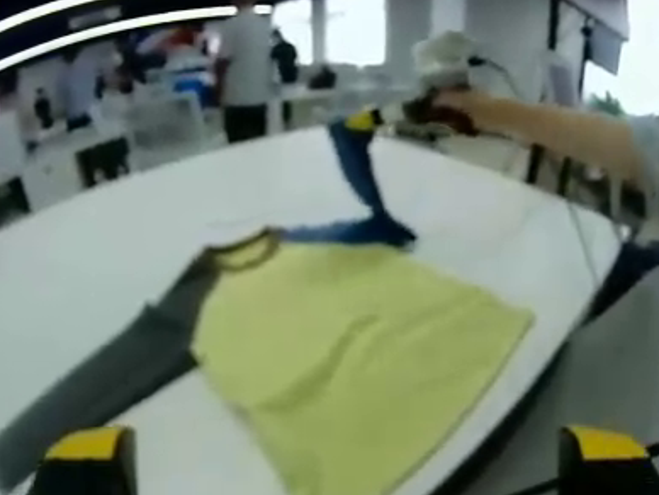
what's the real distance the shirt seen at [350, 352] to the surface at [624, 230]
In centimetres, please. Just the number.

74.8

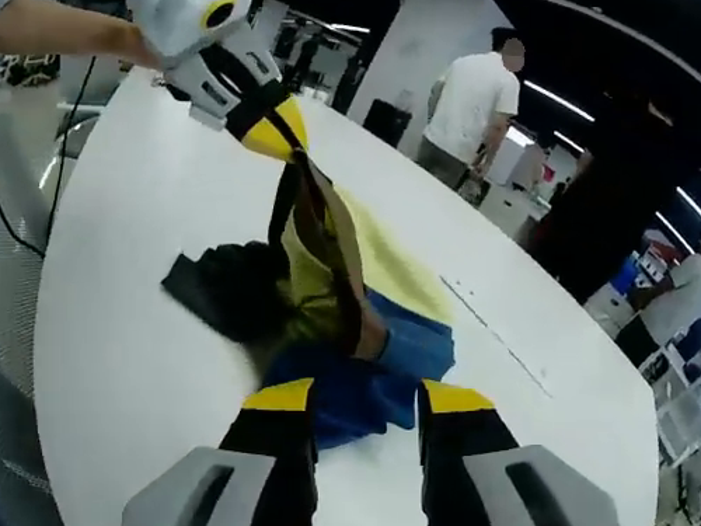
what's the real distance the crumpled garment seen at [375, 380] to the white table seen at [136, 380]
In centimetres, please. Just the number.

18.9

